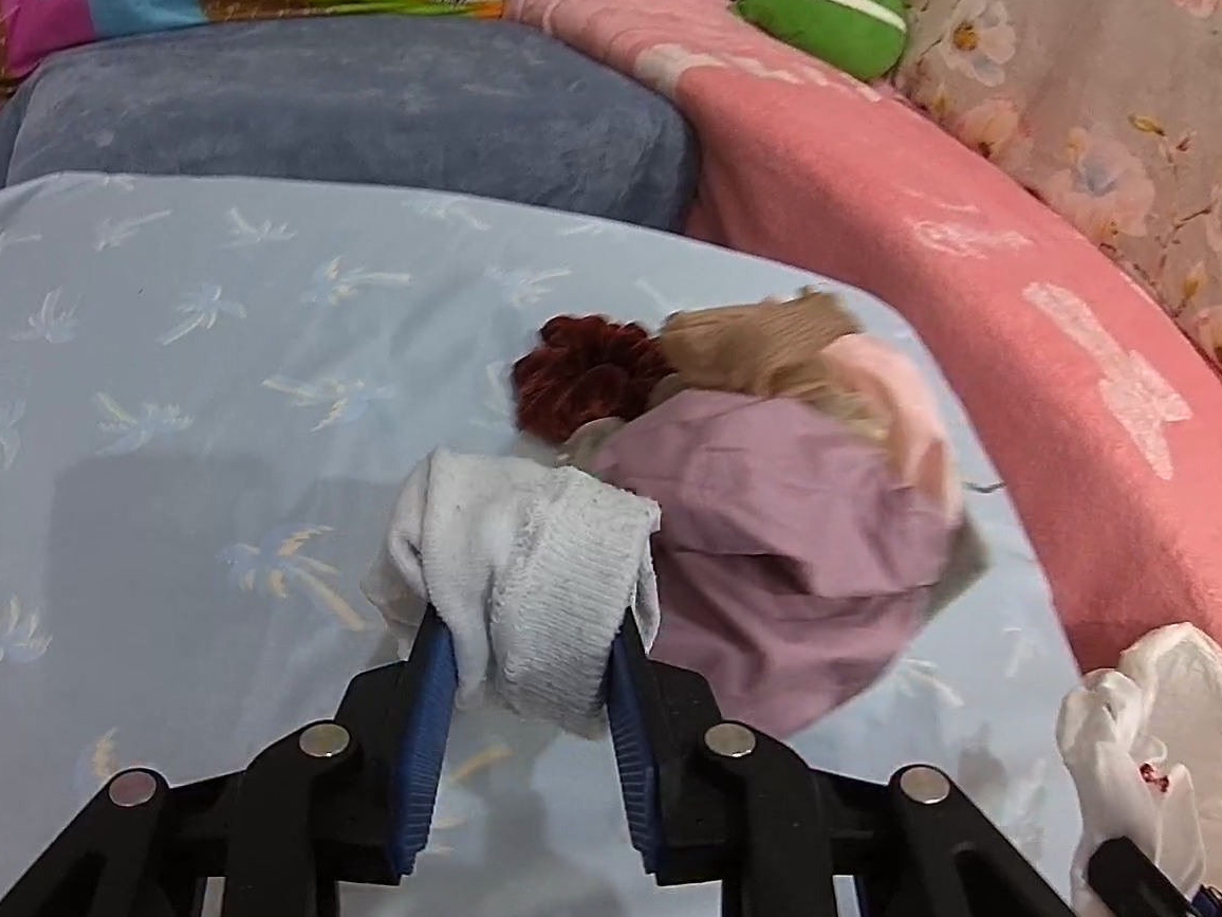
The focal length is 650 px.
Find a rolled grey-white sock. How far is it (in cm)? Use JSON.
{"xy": [529, 563], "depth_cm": 11.0}
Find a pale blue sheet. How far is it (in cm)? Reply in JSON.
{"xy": [94, 500], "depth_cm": 21.1}
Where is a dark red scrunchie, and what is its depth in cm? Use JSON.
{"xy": [592, 385], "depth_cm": 26.7}
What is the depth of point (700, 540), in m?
0.154
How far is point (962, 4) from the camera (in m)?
0.751
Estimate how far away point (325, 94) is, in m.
0.505
